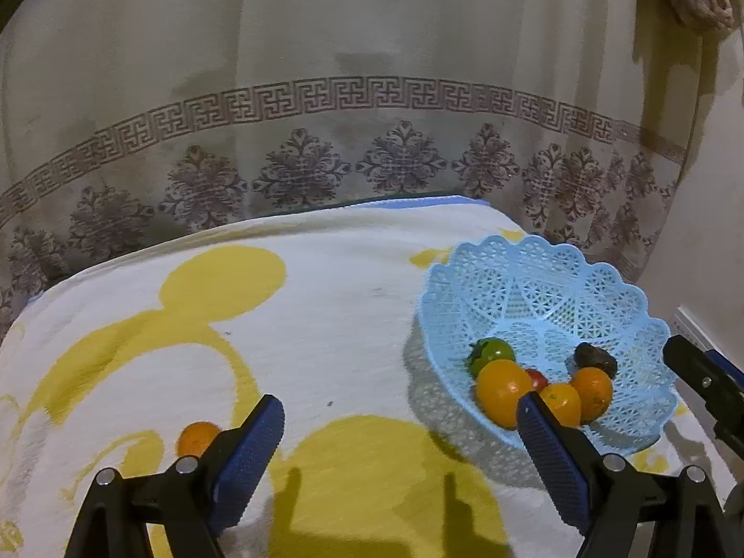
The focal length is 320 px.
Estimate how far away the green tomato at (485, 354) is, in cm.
22.3
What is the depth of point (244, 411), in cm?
20.8
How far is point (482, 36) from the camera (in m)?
0.350
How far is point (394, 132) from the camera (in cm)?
43.6
